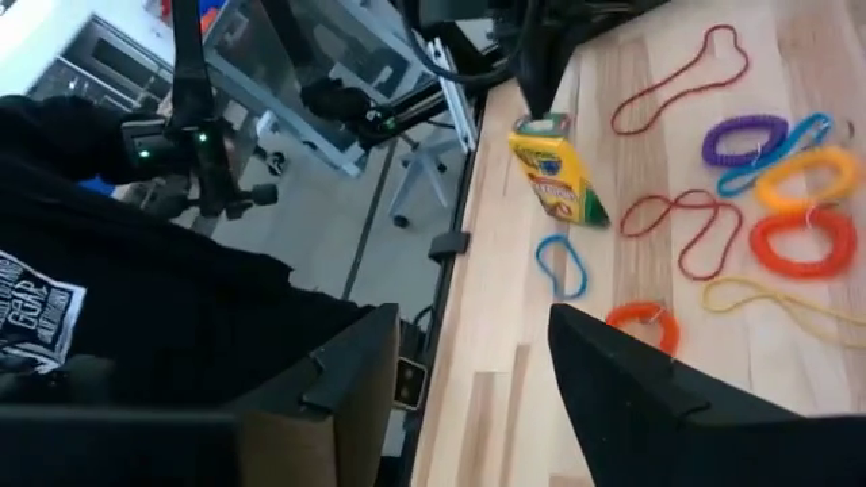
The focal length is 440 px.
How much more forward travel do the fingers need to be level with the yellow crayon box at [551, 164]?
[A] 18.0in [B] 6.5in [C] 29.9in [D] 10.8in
D
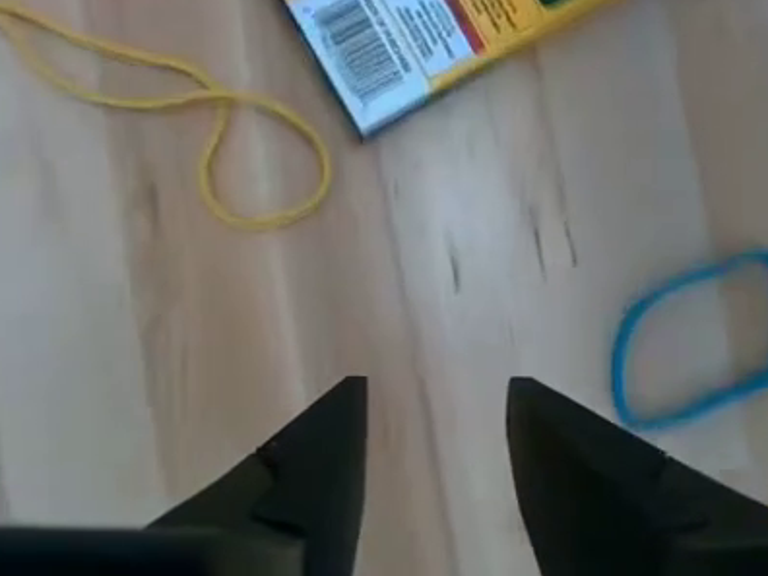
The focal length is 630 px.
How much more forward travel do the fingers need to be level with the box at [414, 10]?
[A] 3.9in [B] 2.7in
A
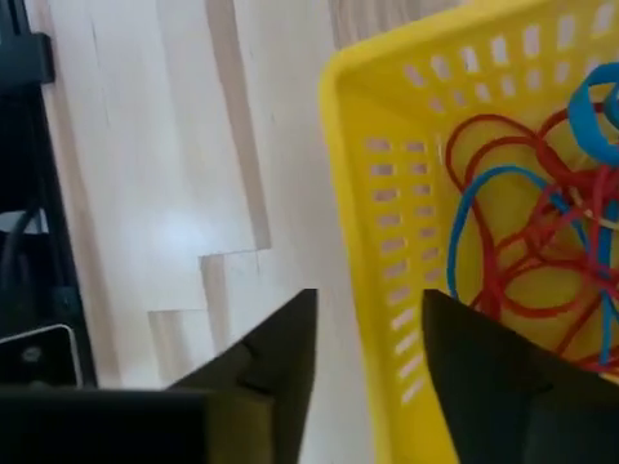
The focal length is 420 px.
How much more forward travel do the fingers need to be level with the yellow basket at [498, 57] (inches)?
0.5in
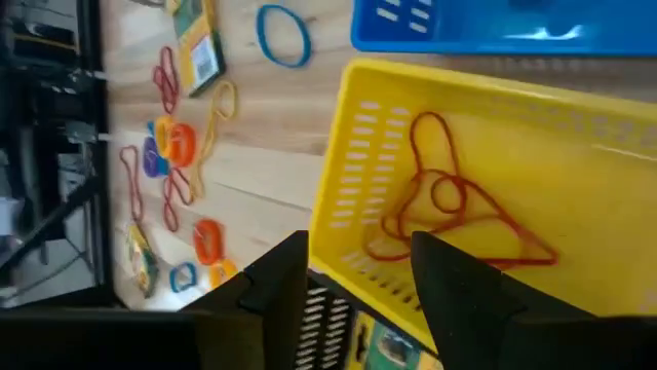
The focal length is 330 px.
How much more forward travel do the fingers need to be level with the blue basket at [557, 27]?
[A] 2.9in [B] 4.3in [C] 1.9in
A
